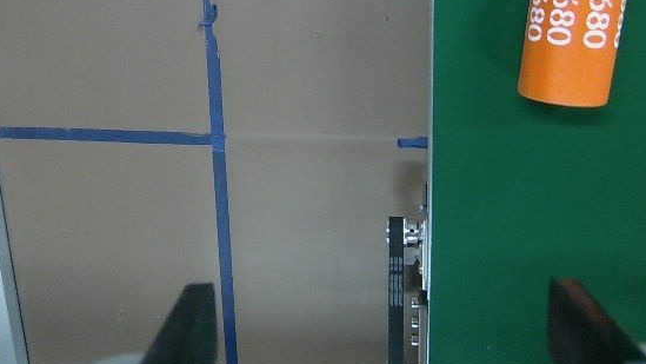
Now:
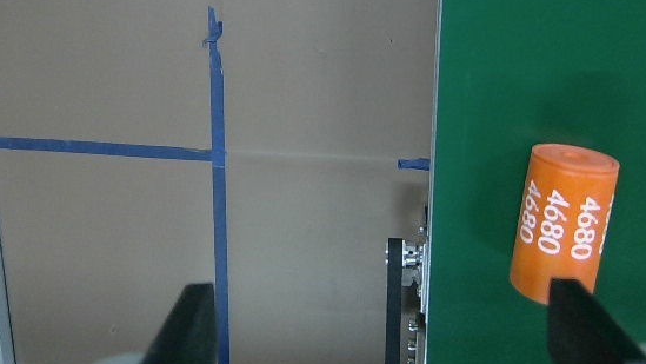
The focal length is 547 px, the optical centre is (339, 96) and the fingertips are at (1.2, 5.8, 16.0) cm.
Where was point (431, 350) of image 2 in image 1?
[433, 333]
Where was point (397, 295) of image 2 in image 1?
[399, 273]
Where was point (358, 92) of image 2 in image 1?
[355, 71]
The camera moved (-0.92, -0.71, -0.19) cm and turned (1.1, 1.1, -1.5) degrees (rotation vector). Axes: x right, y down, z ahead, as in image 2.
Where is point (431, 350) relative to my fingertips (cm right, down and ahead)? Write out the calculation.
Same point in image 1: (433, 333)
Lens distortion: small
With the camera's turn undone = (433, 333) rotated by (-1.1, -1.1, 1.5) degrees = (417, 347)
Parallax in x = 417 - 431 = -14 px
Pixels from centre = 417 - 339 = 78 px
Depth = (focal length * move right - pixels from centre * move ahead) / parallax = (547 * (-0.92) - 78 * (-0.19)) / (-14) = (-503.24 - (-14.82)) / (-14) = -488.42 / (-14) = 34.9 cm
Right of the camera = (x - centre x) * depth / focal length = (431 - 339) * 34.9 / 547 = 5.9 cm
Down from the camera = (y - centre y) * depth / focal length = (350 - 96) * 34.9 / 547 = 16.2 cm
From the fingertips = (right, down, depth) - fingertips = (5.9, 16.2, 34.9) - (1.2, 5.8, 16.0) = (4.7, 10.4, 18.9) cm
Would closing now pinch that exact spot? no
